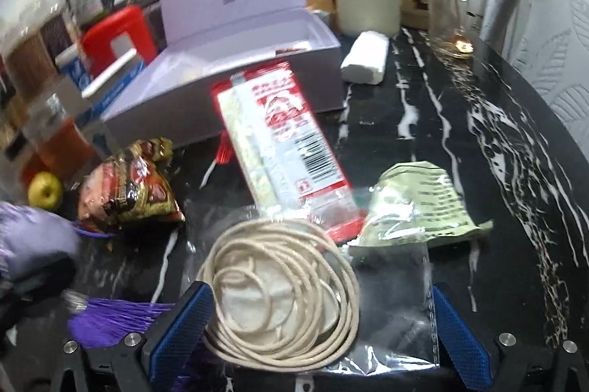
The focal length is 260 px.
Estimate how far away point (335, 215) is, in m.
0.136
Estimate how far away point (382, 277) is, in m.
0.124
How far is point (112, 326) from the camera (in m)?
0.106
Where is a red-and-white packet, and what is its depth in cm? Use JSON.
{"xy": [291, 169], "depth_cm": 14.3}
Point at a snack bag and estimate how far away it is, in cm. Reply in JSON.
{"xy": [126, 190], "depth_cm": 13.2}
